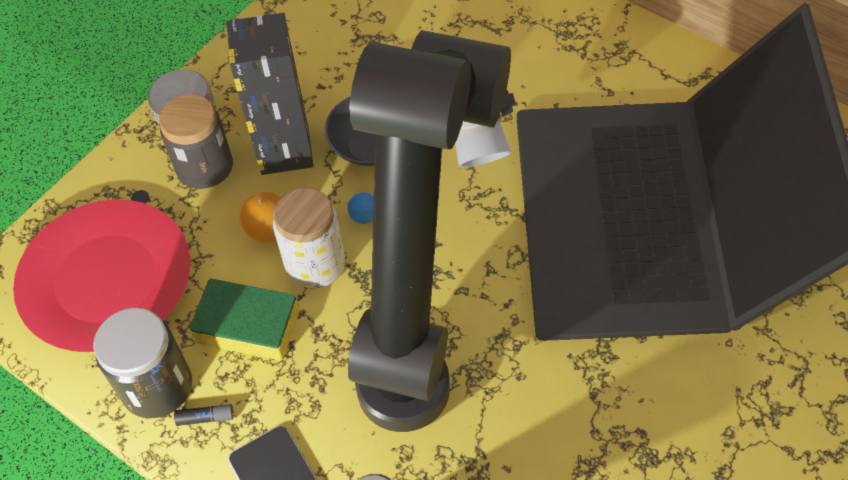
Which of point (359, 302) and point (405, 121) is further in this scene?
point (359, 302)

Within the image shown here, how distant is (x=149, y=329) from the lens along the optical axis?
4.001 ft

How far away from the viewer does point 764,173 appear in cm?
132.9

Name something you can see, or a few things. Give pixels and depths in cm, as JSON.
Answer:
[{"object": "jar", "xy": [195, 141], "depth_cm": 138.3}]

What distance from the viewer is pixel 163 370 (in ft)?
4.010

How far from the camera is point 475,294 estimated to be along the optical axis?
53.78 inches

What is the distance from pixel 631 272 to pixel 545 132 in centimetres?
23.4

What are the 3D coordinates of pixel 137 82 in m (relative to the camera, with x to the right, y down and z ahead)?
(-0.616, -0.339, 2.421)

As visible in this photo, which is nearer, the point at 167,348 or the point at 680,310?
the point at 167,348

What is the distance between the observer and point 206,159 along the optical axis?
1414mm

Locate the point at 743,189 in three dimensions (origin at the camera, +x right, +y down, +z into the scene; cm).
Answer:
(38.4, -6.1, 135.4)

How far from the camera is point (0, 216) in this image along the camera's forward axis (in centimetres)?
224.9

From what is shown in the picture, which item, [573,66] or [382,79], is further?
[573,66]

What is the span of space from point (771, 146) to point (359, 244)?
51.1 centimetres

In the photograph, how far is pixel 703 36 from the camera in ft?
5.144

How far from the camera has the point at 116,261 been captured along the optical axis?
4.622 ft

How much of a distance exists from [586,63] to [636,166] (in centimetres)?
19.3

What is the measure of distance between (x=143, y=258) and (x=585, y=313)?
55.1cm
